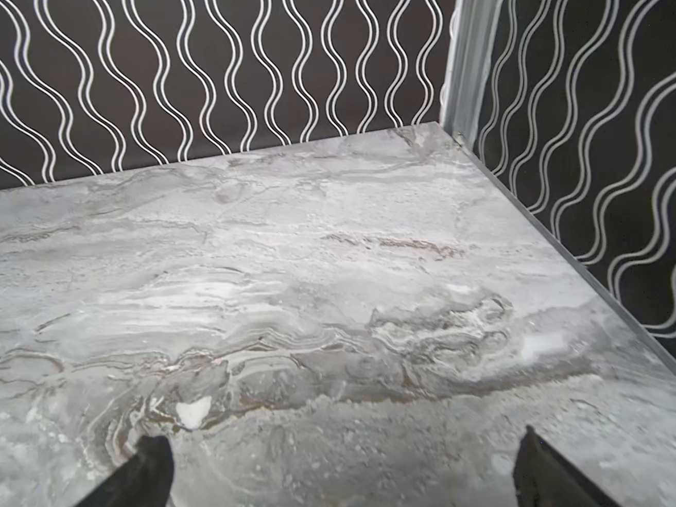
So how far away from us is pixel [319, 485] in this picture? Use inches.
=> 6.9
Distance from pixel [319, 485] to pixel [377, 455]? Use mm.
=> 33
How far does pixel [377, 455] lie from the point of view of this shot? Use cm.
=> 18.2
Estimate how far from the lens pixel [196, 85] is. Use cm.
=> 42.4
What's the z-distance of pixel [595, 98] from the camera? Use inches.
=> 11.4
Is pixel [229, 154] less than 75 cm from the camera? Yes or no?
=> Yes
